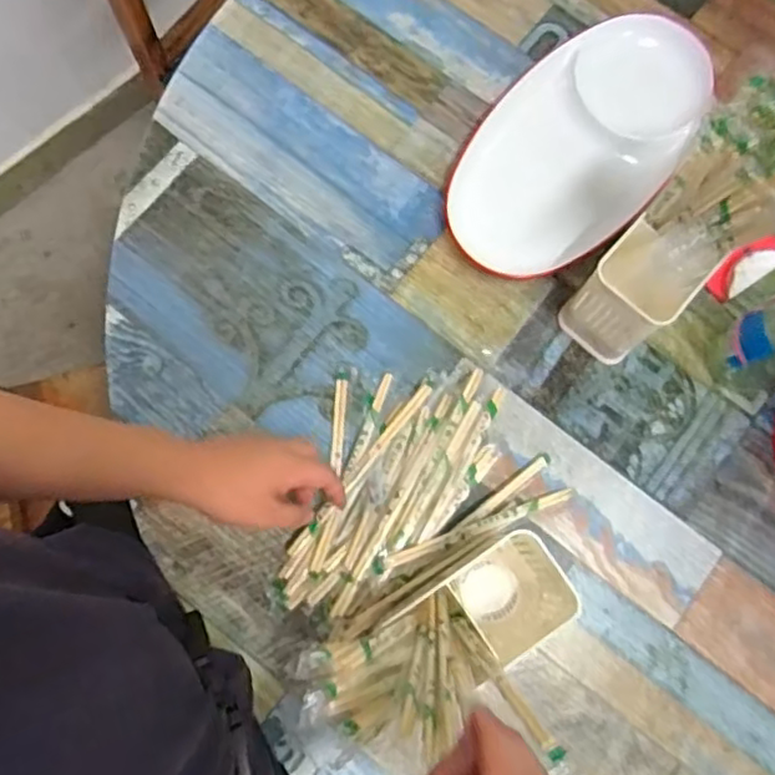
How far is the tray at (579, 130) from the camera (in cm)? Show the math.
Edges: (467, 256), (691, 32)
True size: about 31.3 cm
Size in the image = sqrt((691 - 467)^2 + (256 - 32)^2) = 317 px
Focal length: about 710 px
Depth = focal length * true size / size in the image = 710 * 31.3 / 317 = 70.1 cm
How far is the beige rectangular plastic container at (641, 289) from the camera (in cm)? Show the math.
Edges: (701, 228), (592, 356)
True size: about 14.9 cm
Size in the image = sqrt((701 - 592)^2 + (356 - 228)^2) = 168 px
Depth = focal length * true size / size in the image = 710 * 14.9 / 168 = 63.0 cm
